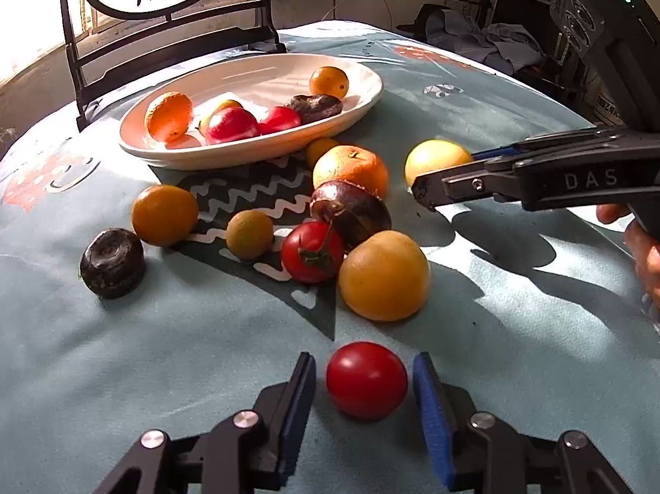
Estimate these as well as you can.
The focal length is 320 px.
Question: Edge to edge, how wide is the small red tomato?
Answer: 3.0 centimetres

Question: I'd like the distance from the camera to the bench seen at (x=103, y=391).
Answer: 11.0 centimetres

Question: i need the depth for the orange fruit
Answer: 12.3 centimetres

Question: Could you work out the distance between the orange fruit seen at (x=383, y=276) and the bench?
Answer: 14.6 centimetres

